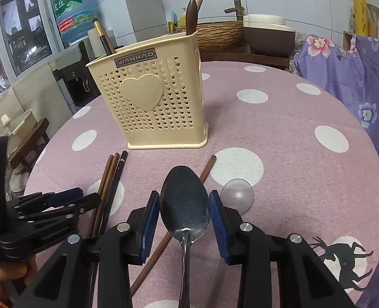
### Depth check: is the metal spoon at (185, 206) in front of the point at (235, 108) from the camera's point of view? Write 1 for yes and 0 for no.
1

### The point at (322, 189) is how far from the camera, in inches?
about 6.3 in

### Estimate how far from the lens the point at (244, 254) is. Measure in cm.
about 6.6 cm

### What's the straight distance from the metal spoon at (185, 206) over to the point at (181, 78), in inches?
about 5.2 in

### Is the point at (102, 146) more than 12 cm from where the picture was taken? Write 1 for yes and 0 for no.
1

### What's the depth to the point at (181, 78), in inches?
about 6.9 in

